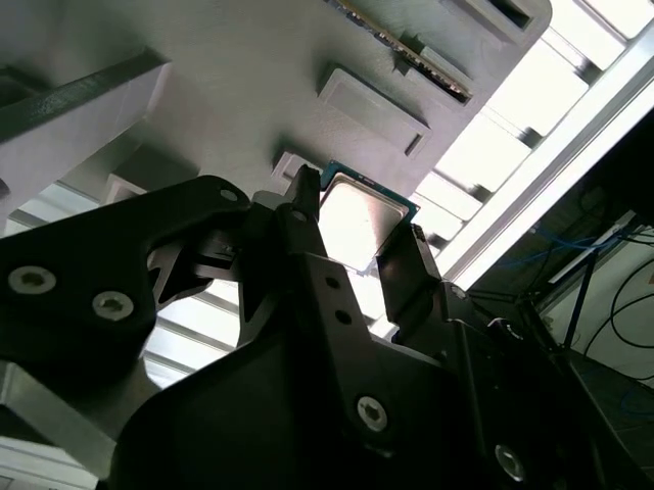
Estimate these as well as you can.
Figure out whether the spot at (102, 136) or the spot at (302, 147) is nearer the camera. The spot at (102, 136)
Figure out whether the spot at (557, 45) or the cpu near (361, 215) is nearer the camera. The cpu near (361, 215)
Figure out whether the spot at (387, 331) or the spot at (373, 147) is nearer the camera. The spot at (373, 147)
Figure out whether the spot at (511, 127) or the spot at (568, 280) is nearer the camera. The spot at (511, 127)
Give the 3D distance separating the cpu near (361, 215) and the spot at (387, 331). 17.2 cm
